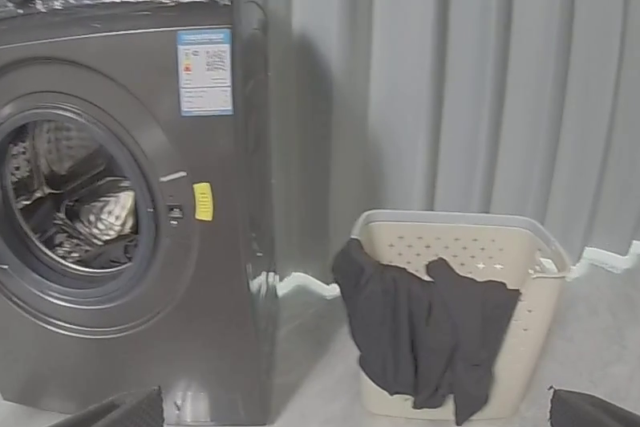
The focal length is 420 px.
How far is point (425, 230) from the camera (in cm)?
88.8
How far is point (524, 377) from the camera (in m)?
0.71
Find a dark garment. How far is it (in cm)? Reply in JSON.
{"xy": [429, 337], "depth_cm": 63.2}
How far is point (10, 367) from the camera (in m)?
0.65
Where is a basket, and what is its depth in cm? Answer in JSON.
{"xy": [515, 251], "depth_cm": 86.8}
